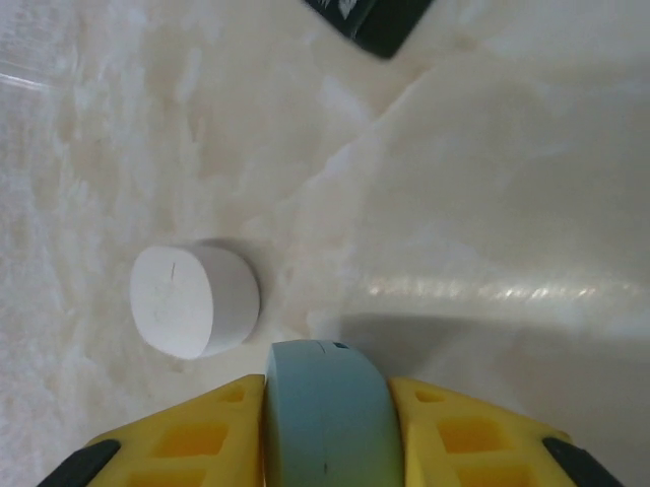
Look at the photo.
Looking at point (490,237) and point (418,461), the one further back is point (490,237).
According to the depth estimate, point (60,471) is 5.7 cm from the camera.
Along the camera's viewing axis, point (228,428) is 6.8 cm out.
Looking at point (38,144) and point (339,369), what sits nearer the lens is point (339,369).
